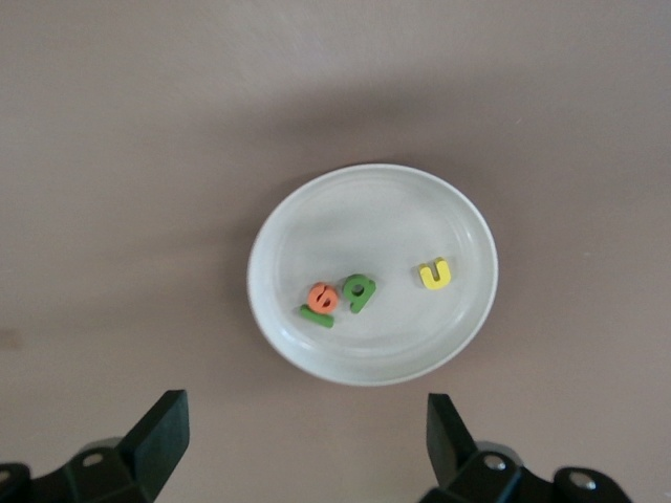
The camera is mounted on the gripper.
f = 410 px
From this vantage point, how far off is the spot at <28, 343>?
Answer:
About 373 mm.
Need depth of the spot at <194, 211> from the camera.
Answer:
About 322 mm.
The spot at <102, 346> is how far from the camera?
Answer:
About 375 mm.
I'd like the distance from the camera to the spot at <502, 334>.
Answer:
About 370 mm.
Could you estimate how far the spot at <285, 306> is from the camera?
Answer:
About 347 mm.
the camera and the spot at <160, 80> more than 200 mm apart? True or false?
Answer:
True.
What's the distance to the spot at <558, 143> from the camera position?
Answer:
About 301 mm.
